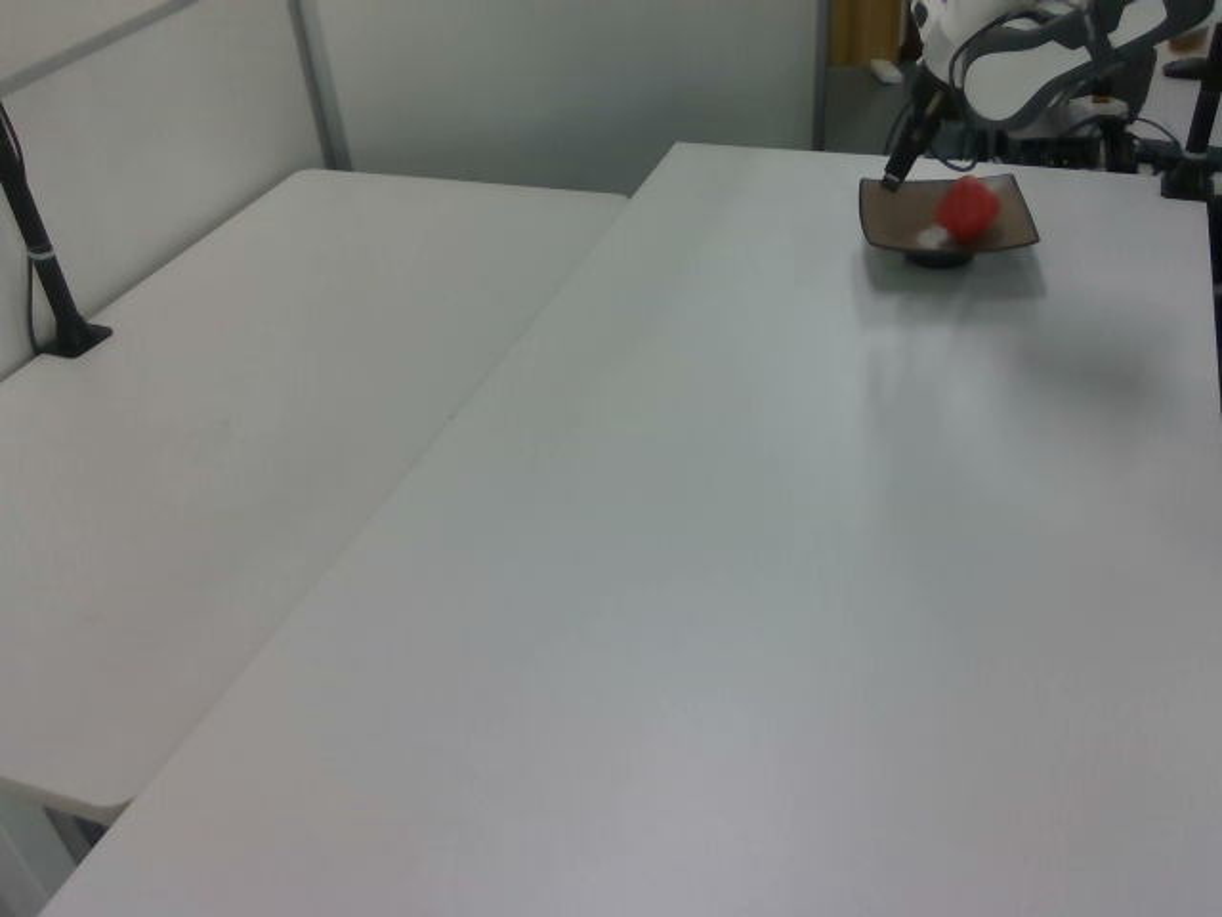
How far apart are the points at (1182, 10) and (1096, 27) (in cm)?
7.4
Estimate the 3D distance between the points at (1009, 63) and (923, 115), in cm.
22.4
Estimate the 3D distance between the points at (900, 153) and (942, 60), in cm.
12.0
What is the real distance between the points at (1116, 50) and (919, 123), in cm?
31.6
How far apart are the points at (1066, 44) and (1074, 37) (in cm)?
1.0
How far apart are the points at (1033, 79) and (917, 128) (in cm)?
24.5
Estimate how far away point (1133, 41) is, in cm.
103.8
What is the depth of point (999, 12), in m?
1.193
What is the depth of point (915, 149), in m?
1.344
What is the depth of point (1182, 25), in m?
1.008
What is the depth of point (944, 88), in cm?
131.7
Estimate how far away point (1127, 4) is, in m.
1.025
